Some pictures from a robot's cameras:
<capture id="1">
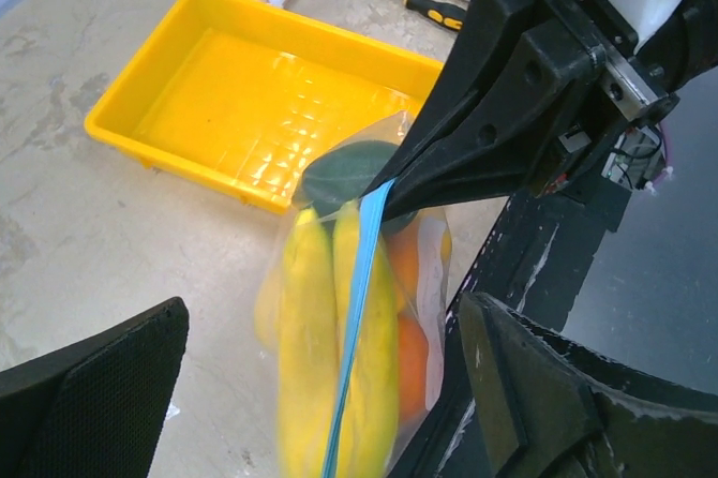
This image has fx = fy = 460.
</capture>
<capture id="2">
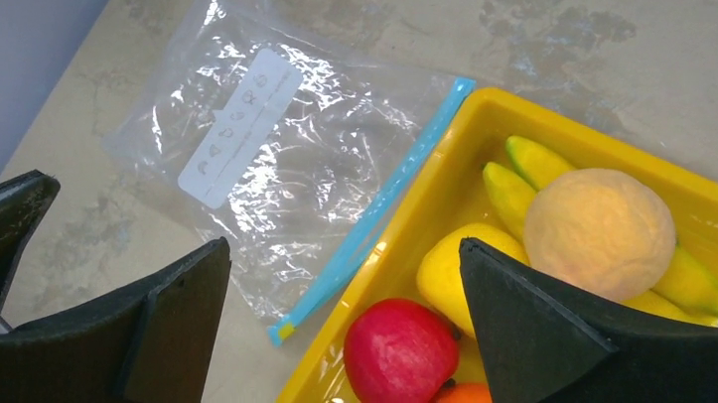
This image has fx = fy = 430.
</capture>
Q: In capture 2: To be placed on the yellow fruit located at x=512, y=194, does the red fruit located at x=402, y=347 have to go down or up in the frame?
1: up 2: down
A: 1: up
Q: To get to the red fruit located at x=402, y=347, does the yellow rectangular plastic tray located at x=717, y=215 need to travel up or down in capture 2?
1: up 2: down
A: 2: down
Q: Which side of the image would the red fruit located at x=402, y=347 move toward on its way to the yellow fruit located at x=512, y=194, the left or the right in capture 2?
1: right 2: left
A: 1: right
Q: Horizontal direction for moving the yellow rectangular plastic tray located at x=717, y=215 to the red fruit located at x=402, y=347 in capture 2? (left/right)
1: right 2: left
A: 2: left
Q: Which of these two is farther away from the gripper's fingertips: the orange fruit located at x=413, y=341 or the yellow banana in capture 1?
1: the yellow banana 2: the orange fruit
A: 2: the orange fruit
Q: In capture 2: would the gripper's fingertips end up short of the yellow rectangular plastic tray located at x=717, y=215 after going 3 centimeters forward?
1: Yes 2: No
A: 1: Yes
